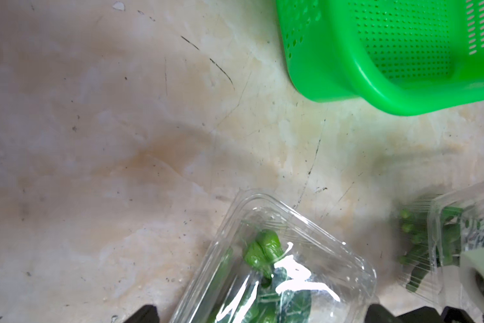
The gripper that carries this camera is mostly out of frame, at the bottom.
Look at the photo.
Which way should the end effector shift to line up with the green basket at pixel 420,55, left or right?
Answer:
right
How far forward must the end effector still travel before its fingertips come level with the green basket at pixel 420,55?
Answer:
26.9 cm
